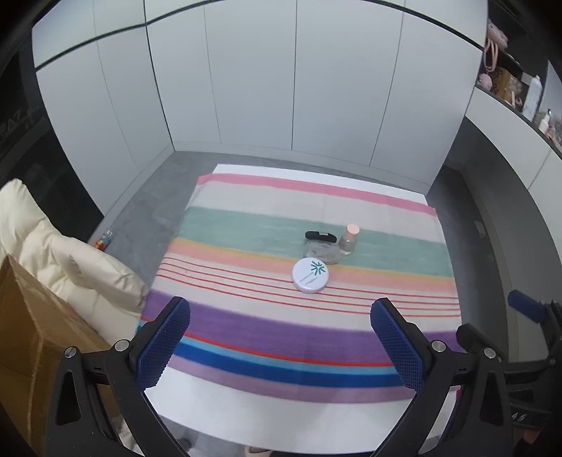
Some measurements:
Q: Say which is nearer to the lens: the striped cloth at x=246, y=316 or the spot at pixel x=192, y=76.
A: striped cloth at x=246, y=316
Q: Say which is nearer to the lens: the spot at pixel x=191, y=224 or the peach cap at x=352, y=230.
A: peach cap at x=352, y=230
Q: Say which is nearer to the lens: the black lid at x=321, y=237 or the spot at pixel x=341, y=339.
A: spot at pixel x=341, y=339
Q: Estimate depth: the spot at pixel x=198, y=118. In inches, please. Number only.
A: 45.2
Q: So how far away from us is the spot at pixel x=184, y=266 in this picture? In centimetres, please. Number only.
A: 34.1
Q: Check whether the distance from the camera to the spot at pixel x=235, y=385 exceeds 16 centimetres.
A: yes
